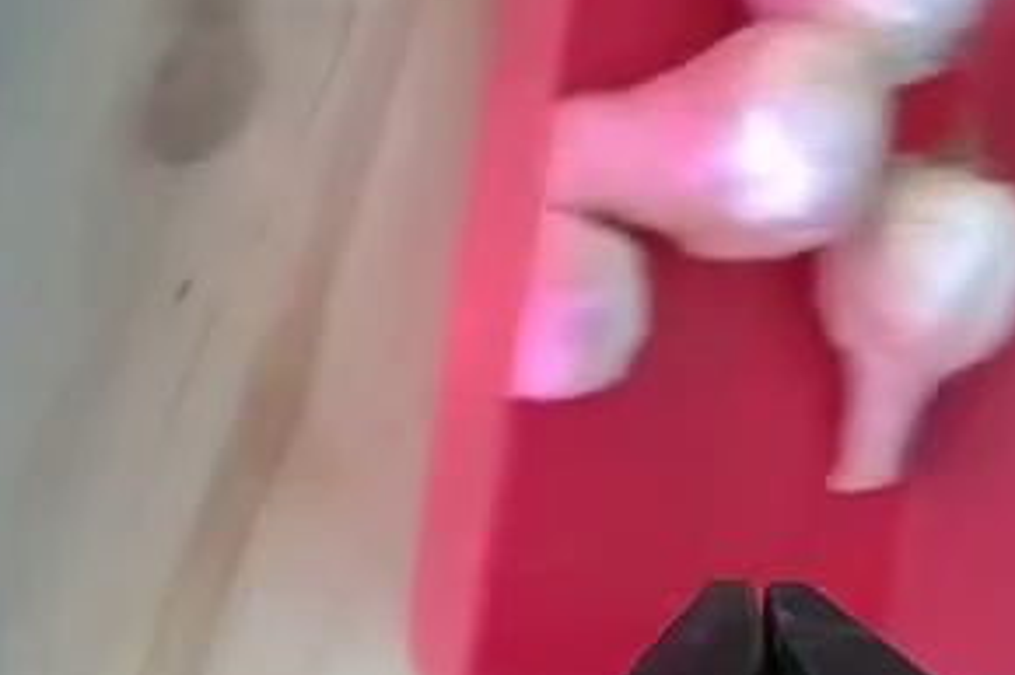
> Turn this picture through a full turn: is the whitish garlic bulb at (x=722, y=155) then on the right or left of it?
Right
> Moving the whitish garlic bulb the greatest distance sideways to touch a side border, which border, right or left, would it touch?
Left
